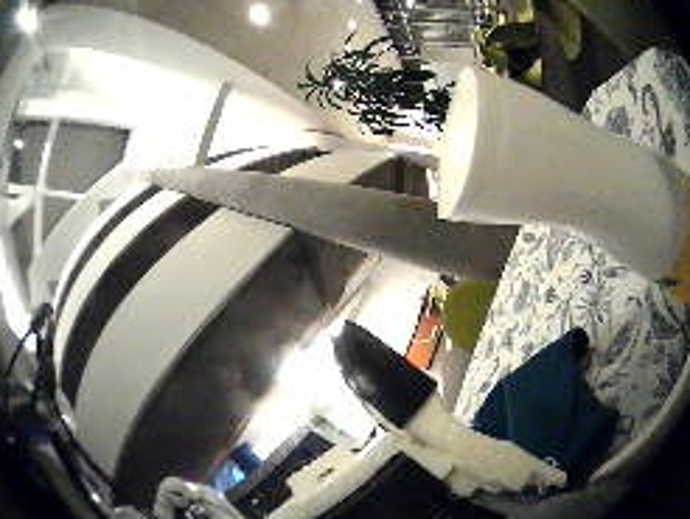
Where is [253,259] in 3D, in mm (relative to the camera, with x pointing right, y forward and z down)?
(-873, 1970, 14)

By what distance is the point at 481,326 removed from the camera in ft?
3.85

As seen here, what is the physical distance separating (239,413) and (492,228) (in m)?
3.62

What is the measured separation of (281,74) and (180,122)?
7.188 ft

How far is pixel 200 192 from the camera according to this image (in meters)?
2.80

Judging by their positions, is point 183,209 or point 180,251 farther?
point 183,209

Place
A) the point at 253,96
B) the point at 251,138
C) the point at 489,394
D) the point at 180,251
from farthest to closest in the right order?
the point at 251,138
the point at 253,96
the point at 180,251
the point at 489,394

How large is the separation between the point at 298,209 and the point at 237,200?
39.88 inches

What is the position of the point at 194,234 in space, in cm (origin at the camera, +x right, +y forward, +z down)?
(-187.6, 232.2, -27.1)

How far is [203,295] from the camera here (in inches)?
68.57

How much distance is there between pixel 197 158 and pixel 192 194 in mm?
904

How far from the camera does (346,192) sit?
1.94 metres

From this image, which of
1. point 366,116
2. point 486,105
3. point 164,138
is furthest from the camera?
point 164,138

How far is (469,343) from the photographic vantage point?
119.1cm

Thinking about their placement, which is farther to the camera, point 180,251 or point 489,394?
point 180,251

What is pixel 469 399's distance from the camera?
1.541 ft

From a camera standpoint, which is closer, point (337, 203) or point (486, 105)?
point (486, 105)

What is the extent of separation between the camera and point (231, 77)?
2656 millimetres

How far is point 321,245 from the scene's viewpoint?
262.6 cm

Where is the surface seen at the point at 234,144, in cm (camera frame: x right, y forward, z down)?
(-252.0, 406.1, -255.4)

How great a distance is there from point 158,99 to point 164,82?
1.127 ft

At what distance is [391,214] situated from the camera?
173.0 centimetres

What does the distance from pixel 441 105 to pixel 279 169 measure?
12.949 ft
